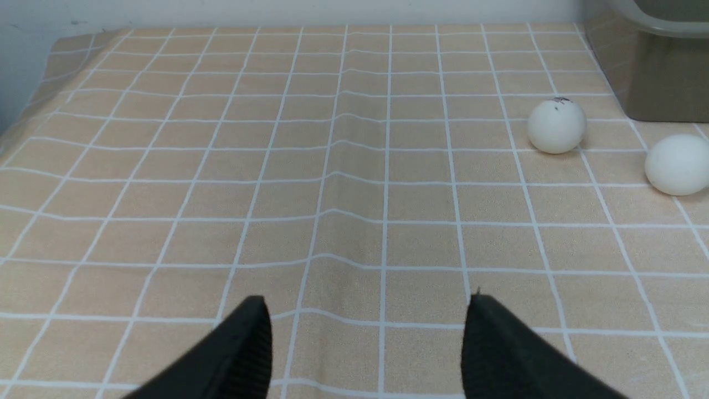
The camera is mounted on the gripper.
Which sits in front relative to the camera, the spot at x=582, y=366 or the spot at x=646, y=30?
The spot at x=582, y=366
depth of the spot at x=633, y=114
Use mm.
397mm
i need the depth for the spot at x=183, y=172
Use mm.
375mm
